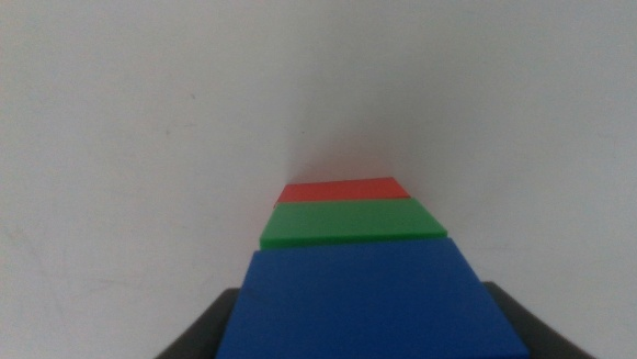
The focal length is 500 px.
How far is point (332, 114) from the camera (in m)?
0.223
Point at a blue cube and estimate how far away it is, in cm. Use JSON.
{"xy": [368, 317], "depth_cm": 10.5}
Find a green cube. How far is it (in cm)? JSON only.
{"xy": [342, 221], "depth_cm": 16.9}
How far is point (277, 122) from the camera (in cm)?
22.0
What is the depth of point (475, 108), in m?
0.231
